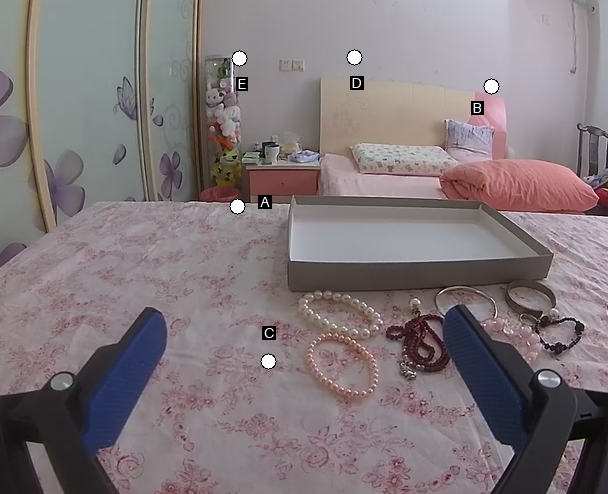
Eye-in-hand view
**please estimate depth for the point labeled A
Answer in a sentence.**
I'd say 0.57 metres.

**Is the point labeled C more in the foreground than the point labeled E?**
Yep.

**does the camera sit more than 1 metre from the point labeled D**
Yep.

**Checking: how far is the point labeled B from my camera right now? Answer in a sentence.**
It's 2.13 metres away.

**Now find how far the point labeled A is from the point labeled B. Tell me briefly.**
Straight line: 2.55 metres.

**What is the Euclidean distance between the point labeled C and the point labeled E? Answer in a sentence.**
My estimate is 2.22 metres.

